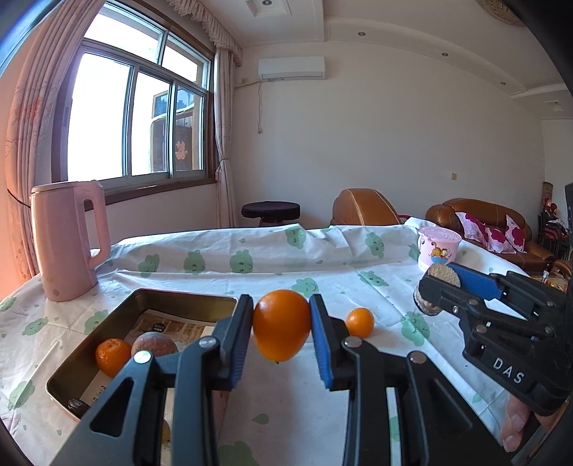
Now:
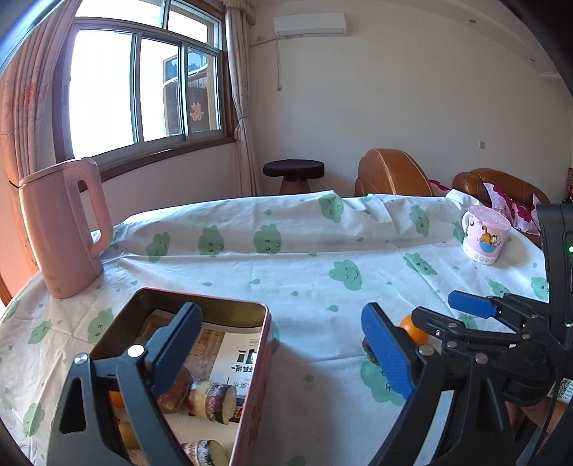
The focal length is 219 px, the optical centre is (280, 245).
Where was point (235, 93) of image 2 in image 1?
[218, 134]
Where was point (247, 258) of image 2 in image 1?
[224, 276]
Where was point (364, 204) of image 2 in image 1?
[324, 234]
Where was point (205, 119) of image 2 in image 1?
[188, 158]
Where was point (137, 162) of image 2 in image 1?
[124, 195]
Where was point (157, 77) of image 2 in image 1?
[147, 113]
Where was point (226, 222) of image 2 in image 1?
[207, 247]
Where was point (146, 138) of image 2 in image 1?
[133, 172]
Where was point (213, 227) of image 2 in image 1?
[197, 251]
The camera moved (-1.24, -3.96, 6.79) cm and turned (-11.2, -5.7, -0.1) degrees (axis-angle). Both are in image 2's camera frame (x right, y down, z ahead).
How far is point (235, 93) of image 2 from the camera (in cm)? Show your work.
Match in image 1: (218, 134)
Lens distortion: too large to triangulate
Depth: about 177.7 cm
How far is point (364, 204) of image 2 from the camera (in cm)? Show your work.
Match in image 1: (324, 234)
Lens distortion: too large to triangulate
Depth: about 37.6 cm
